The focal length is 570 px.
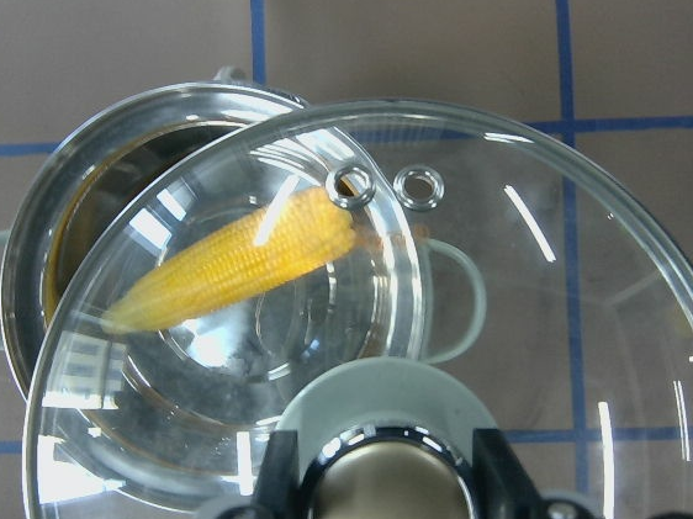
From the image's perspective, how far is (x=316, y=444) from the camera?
15.1 cm

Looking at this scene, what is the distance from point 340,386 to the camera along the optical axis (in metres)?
0.16

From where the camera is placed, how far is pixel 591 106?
441mm

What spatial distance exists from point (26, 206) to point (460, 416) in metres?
0.28

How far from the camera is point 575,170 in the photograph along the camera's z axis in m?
0.22

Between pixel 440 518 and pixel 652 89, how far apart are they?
16.59 inches

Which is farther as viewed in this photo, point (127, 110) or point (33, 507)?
point (127, 110)

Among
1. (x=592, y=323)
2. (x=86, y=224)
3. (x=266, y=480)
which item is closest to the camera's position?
(x=266, y=480)

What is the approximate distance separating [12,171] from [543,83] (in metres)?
0.43

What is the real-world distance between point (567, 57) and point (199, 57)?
291 mm

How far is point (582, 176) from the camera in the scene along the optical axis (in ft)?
0.71

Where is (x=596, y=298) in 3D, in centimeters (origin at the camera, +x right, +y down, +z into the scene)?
(16.7, 2.6, 38.2)

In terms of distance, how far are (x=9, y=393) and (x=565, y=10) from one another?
539mm

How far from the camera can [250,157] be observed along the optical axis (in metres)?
0.23

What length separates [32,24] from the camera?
458mm

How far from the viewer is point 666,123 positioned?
439 millimetres

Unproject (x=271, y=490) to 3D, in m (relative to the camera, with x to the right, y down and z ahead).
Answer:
(-0.017, 0.051, 0.128)

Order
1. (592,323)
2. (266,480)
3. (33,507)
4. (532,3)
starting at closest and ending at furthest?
(266,480) < (33,507) < (592,323) < (532,3)

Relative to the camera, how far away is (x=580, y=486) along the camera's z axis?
1.445 feet

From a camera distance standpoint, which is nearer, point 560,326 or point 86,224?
point 86,224

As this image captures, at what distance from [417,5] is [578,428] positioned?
0.35 m

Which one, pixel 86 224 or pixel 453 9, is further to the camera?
pixel 453 9

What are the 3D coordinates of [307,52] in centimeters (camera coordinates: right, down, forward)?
(-3.1, -16.5, 44.9)
